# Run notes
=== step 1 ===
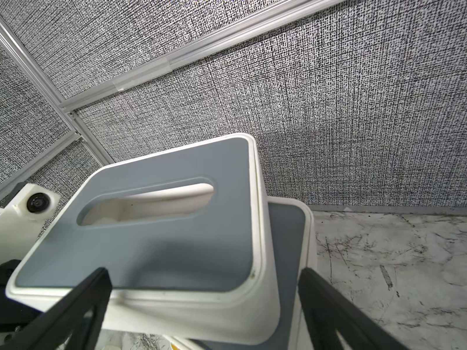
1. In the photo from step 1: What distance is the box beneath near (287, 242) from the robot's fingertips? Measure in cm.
8.0
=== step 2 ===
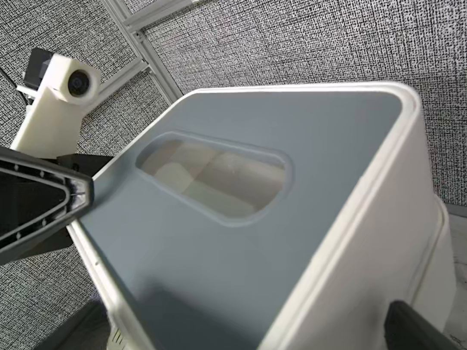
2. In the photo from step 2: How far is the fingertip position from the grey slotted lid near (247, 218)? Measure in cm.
3.3
